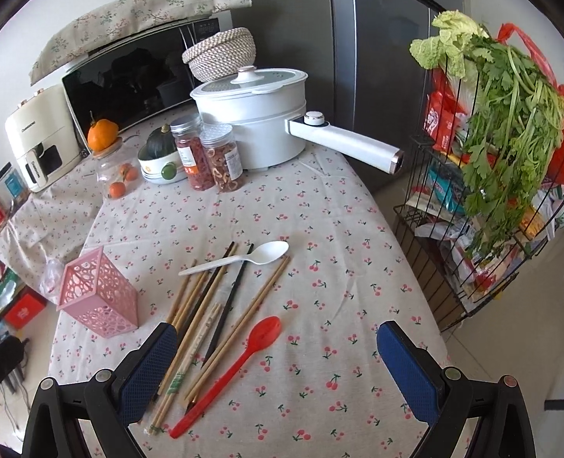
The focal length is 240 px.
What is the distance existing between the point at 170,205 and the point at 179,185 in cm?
6.5

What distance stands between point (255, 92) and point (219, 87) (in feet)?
0.378

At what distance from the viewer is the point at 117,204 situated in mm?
462

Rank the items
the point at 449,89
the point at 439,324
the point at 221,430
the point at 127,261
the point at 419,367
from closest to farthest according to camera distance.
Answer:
the point at 419,367 < the point at 221,430 < the point at 449,89 < the point at 127,261 < the point at 439,324

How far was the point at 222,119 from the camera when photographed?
38.5 cm

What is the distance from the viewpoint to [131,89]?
0.461 metres

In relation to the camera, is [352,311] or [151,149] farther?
[151,149]

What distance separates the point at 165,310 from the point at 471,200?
0.407m

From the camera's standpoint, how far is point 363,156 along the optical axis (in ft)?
1.116

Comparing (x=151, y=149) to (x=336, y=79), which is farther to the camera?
(x=336, y=79)

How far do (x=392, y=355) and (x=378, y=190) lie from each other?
0.869 m

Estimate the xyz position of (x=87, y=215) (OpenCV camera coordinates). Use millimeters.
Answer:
(-604, -63, 567)

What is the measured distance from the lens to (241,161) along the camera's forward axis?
1.455ft

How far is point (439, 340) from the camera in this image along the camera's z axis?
0.216 meters

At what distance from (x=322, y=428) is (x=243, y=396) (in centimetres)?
8.9

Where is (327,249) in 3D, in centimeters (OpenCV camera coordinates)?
(6.4, 2.8, 33.1)

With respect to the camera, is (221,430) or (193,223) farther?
(193,223)

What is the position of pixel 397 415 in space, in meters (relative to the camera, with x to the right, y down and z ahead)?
(0.119, 0.182, 0.164)

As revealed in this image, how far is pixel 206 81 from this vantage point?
466 mm

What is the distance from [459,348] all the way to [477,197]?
50.9 centimetres

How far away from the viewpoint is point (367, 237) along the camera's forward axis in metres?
0.338

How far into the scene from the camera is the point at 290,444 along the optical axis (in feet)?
0.522

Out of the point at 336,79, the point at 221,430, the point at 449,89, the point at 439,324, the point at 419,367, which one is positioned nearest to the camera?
the point at 419,367
